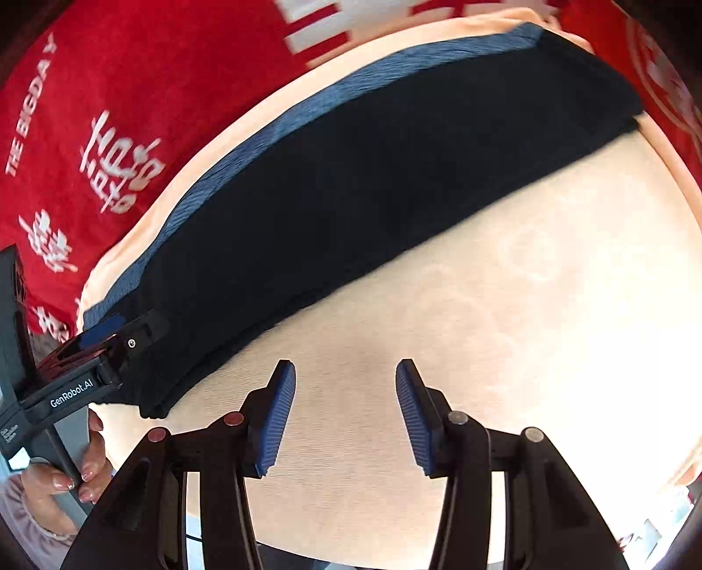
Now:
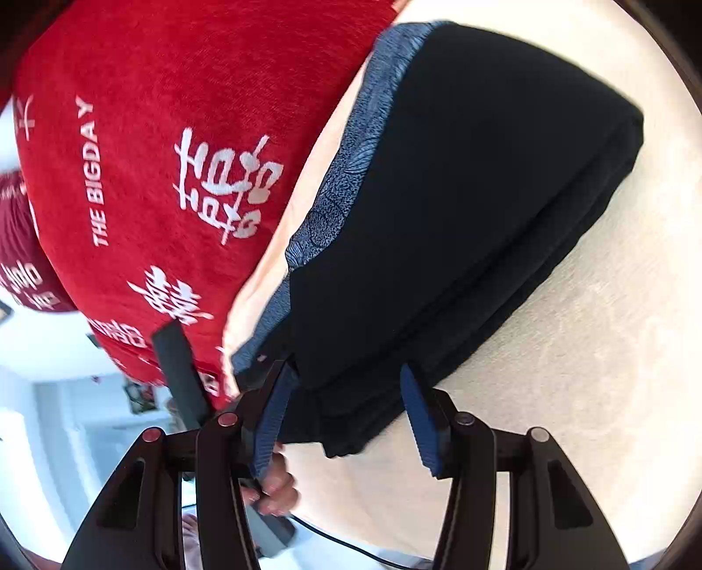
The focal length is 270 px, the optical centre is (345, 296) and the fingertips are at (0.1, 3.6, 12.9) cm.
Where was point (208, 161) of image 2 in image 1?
[111, 143]
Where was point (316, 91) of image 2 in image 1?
[210, 116]
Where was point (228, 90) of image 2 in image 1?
[146, 93]
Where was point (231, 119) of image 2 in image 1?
[140, 117]
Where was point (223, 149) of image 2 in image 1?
[124, 138]
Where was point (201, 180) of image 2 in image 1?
[101, 157]
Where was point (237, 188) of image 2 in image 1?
[124, 174]
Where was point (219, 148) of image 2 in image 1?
[122, 136]
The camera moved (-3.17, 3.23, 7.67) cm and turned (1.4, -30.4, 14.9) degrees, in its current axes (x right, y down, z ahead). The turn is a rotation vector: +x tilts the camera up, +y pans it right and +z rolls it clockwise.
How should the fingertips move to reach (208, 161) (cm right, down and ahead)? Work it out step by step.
Same point in image 1: (111, 143)
Lens distortion: too large to triangulate
Estimated depth ≈ 23.4 cm
Right of the camera ≈ -14.6 cm
Down from the camera ≈ -14.5 cm
Offset = (right, down, depth) - fingertips = (-14.6, -14.5, 23.4) - (0.1, 3.6, 12.9) = (-14.7, -18.1, 10.5) cm
If I closed now, would that point be between the fingertips? no
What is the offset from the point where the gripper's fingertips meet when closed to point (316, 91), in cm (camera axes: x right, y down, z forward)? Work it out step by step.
Same point in image 1: (210, 116)
Lens distortion: too large to triangulate
Estimated depth ≈ 19.8 cm
Right of the camera ≈ -2.6 cm
Down from the camera ≈ -19.3 cm
Offset = (right, down, depth) - fingertips = (-2.6, -19.3, 19.8) - (0.1, 3.6, 12.9) = (-2.7, -22.9, 6.9) cm
If I closed now, would that point be between the fingertips? no
